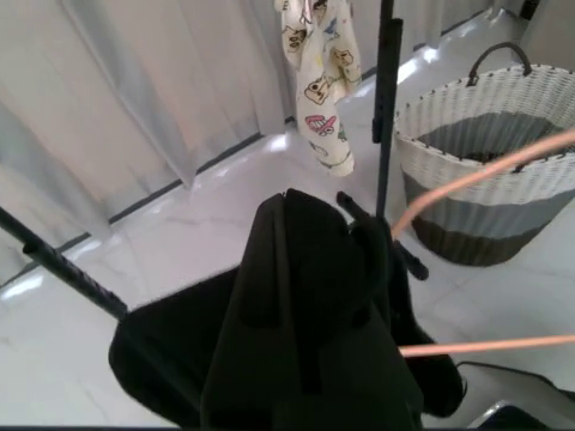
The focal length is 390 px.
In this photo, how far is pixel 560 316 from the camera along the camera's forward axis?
43.41 inches

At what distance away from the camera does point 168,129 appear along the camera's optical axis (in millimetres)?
1371

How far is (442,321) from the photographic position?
1.13m

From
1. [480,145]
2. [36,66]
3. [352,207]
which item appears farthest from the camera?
[352,207]

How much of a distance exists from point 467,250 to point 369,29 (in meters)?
0.98

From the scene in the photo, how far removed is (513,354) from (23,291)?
1622 millimetres

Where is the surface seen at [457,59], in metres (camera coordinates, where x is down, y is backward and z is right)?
(-0.687, -1.755, 0.740)

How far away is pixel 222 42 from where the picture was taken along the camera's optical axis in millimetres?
1303

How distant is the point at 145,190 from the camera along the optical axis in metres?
1.50

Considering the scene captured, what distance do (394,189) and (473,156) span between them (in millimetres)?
266

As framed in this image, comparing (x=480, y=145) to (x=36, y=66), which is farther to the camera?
(x=480, y=145)

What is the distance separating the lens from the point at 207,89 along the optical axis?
138.5 centimetres

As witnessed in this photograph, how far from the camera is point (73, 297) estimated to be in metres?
1.33

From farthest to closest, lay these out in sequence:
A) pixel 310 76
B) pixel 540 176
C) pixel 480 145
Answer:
pixel 480 145, pixel 540 176, pixel 310 76

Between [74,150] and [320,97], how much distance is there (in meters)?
1.06

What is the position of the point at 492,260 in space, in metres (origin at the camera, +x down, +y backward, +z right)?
(0.130, -1.160, 0.589)

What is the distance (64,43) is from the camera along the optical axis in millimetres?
1038

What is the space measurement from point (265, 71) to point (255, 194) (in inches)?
18.02

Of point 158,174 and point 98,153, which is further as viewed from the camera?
point 158,174

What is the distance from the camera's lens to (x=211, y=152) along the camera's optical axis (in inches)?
61.63

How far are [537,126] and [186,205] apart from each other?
116.8 centimetres

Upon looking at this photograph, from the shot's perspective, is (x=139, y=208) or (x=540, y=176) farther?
(x=139, y=208)

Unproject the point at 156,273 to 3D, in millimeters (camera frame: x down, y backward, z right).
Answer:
(208, -1342, -467)
